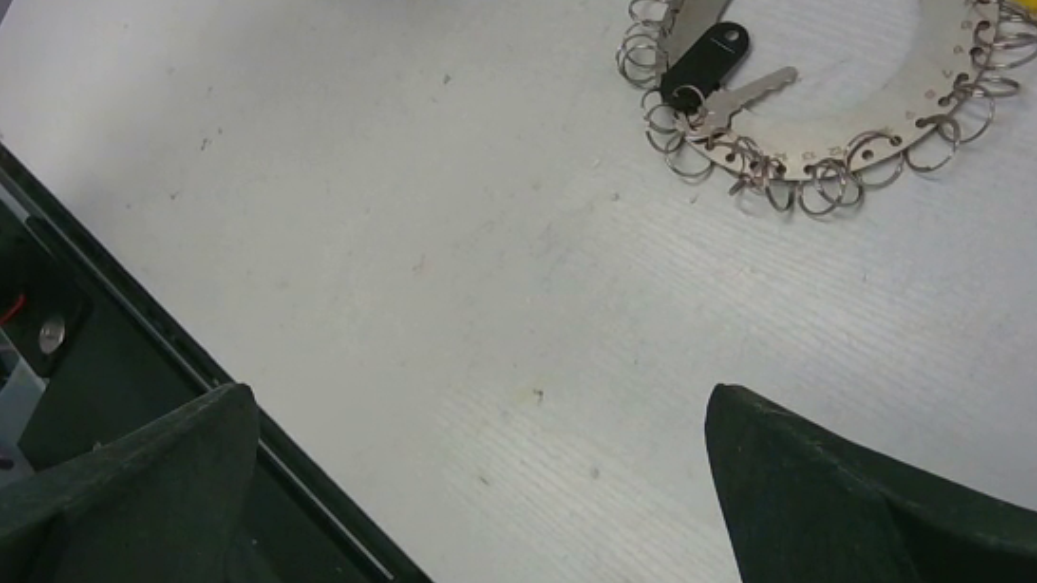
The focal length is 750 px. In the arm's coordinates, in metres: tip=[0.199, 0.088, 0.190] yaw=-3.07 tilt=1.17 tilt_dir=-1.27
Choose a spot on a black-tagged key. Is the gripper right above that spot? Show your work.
Black-tagged key: pixel (722, 44)
Going straight down, the gripper lands at: (704, 450)
Error right in the image: about 0.022 m
Error up in the image: about 0.182 m
Image right, in the arm's axes = (cos(yaw), sin(yaw)) = (cos(-3.07), sin(-3.07)) = (-0.997, -0.072)
Image up, in the arm's axes = (-sin(yaw), cos(yaw)) = (0.072, -0.997)
Move = error right * image right + error up * image up = 0.022 * (-0.997, -0.072) + 0.182 * (0.072, -0.997) = (-0.009, -0.183) m
Target = tip + move = (0.199, 0.088) + (-0.009, -0.183) = (0.190, -0.095) m
Length of the move = sqrt((-0.009)^2 + (-0.183)^2) = 0.183 m
Lined up (within 0.02 m)? 0.183 >= 0.02, so no
